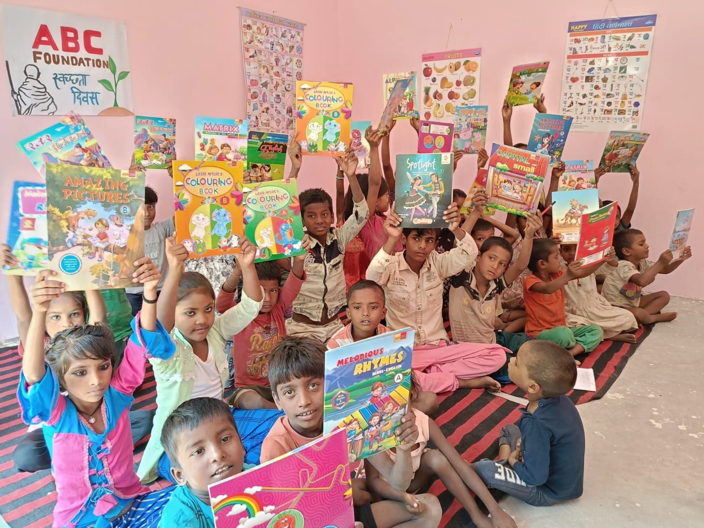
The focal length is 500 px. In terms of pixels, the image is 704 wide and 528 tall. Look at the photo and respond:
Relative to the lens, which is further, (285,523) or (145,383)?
(145,383)

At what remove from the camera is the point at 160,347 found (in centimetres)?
156

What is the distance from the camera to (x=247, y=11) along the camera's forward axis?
4.55m

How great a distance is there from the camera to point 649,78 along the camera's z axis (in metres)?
3.92

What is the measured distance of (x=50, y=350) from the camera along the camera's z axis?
1524 millimetres

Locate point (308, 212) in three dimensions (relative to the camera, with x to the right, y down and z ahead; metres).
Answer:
(-0.24, -0.28, 2.76)

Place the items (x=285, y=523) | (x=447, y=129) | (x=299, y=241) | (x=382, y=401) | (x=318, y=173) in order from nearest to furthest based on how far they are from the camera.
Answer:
(x=285, y=523), (x=382, y=401), (x=299, y=241), (x=447, y=129), (x=318, y=173)

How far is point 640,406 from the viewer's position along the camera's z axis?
2.51m

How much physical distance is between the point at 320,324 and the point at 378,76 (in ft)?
11.5

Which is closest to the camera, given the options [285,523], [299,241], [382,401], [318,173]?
[285,523]

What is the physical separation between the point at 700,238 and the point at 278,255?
11.8 ft

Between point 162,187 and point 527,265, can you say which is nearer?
point 527,265

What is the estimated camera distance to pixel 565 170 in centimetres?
345

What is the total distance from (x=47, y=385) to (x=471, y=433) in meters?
1.71

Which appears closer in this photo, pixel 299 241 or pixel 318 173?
pixel 299 241

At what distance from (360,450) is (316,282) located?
1.59 m

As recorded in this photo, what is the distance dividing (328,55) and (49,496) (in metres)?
4.91

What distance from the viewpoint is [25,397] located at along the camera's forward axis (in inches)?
54.0

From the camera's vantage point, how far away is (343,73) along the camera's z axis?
18.7ft

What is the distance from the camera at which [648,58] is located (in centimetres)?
388

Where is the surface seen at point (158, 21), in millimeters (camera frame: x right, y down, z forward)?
(-1501, -1882, 3873)

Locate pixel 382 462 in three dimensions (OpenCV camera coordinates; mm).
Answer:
(92, 597, 1532)

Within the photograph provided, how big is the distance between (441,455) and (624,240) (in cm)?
256
